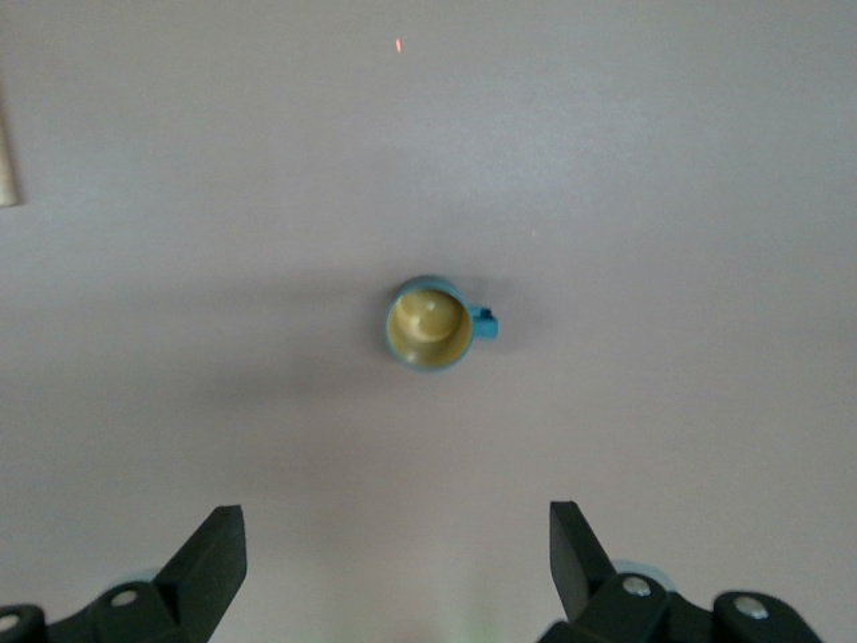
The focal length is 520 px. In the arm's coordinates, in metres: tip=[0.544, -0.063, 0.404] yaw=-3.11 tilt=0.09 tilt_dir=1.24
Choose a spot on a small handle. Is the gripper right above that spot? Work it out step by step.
Small handle: pixel (486, 327)
Spot straight below the gripper: (429, 304)
Error right in the image ≈ 0.056 m
Error up in the image ≈ -0.013 m
Image right, in the arm's axes = (cos(yaw), sin(yaw)) = (cos(-3.11), sin(-3.11)) = (-1.000, -0.032)
Image up, in the arm's axes = (-sin(yaw), cos(yaw)) = (0.032, -1.000)
Move = error right · image right + error up · image up = 0.056 · (-1.000, -0.032) + (-0.013) · (0.032, -1.000) = (-0.056, 0.011) m
Target = tip + move = (0.544, -0.063) + (-0.056, 0.011) = (0.488, -0.052) m
Length of the move = √((-0.056)² + 0.011²) = 0.057 m
Lined up (within 0.02 m)? 0.057 ≥ 0.02, so no
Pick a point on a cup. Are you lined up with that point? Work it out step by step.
Cup: pixel (433, 327)
Spot straight below the gripper: (429, 304)
Error right in the image ≈ 0.003 m
Error up in the image ≈ -0.026 m
Image right, in the arm's axes = (cos(yaw), sin(yaw)) = (cos(-3.11), sin(-3.11)) = (-1.000, -0.032)
Image up, in the arm's axes = (-sin(yaw), cos(yaw)) = (0.032, -1.000)
Move = error right · image right + error up · image up = 0.003 · (-1.000, -0.032) + (-0.026) · (0.032, -1.000) = (-0.004, 0.026) m
Target = tip + move = (0.544, -0.063) + (-0.004, 0.026) = (0.540, -0.037) m
Length of the move = √((-0.004)² + 0.026²) = 0.026 m
Lined up (within 0.02 m)? 0.026 ≥ 0.02, so no
